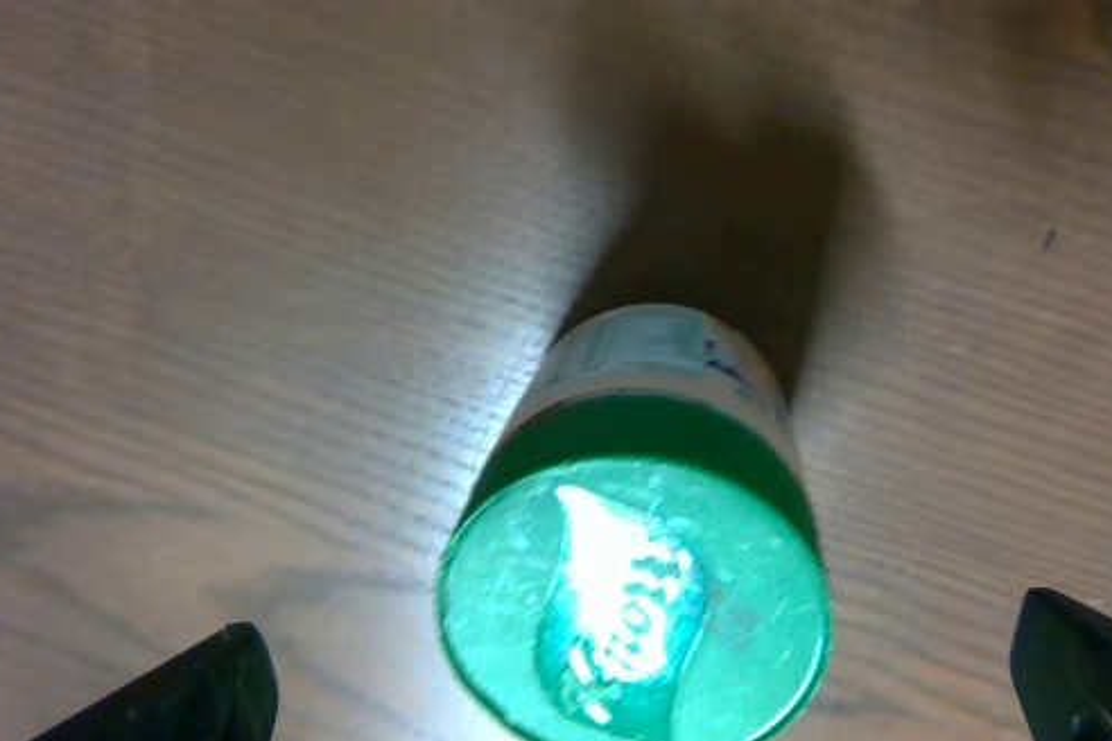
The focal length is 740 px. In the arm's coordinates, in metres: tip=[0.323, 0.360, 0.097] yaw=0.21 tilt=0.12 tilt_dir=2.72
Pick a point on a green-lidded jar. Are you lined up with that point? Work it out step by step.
Green-lidded jar: pixel (633, 597)
Spot straight below the gripper: (639, 565)
Offset right in the picture ≈ 0.000 m
Offset up in the picture ≈ -0.006 m
Picture right, in the arm's axes = (cos(yaw), sin(yaw)) = (cos(0.21), sin(0.21)) = (0.978, 0.208)
Picture up, in the arm's axes = (-sin(yaw), cos(yaw)) = (-0.208, 0.978)
Move = offset right · picture right + offset up · picture up = 0.000 · (0.978, 0.208) + (-0.006) · (-0.208, 0.978) = (0.001, -0.006) m
Goal = tip + move = (0.323, 0.360) + (0.001, -0.006) = (0.324, 0.354) m
Distance to move = √(0.001² + (-0.006)²) = 0.006 m
Lined up (within 0.02 m)? 0.006 < 0.02, so yes
